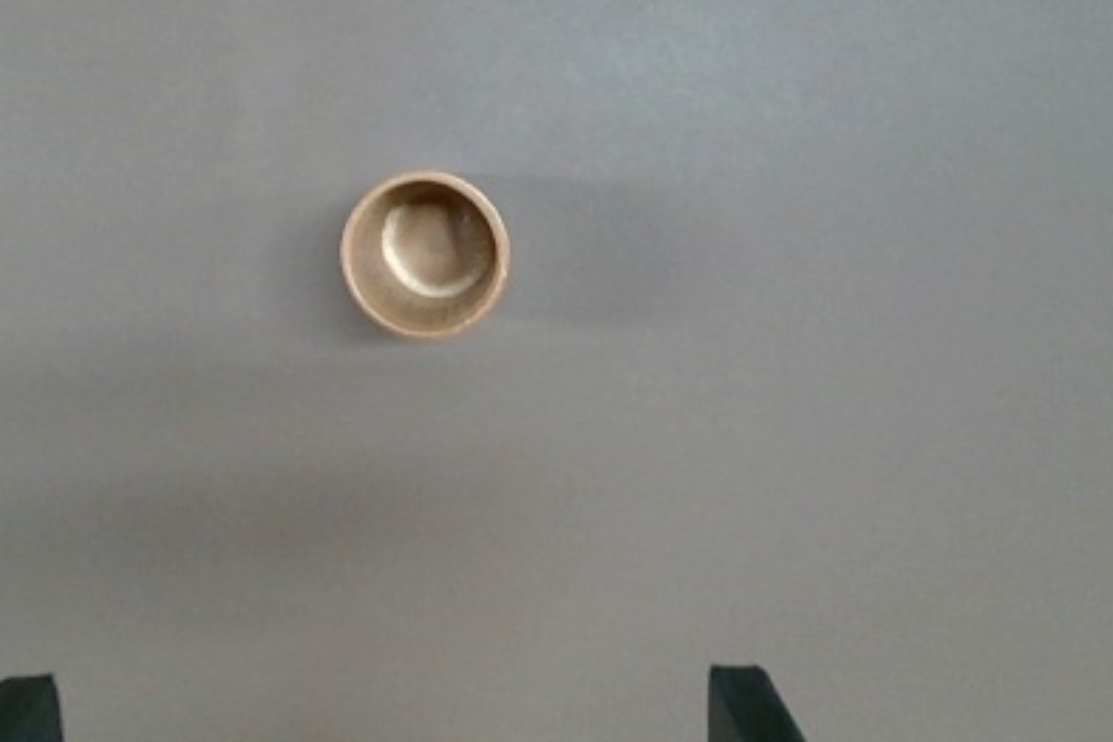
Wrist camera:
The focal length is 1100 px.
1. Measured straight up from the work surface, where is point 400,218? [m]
~0.024 m
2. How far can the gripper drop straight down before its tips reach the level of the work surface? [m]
~0.494 m
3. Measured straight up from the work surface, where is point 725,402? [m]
~0.000 m
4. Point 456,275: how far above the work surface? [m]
~0.023 m
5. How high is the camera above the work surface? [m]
~0.649 m
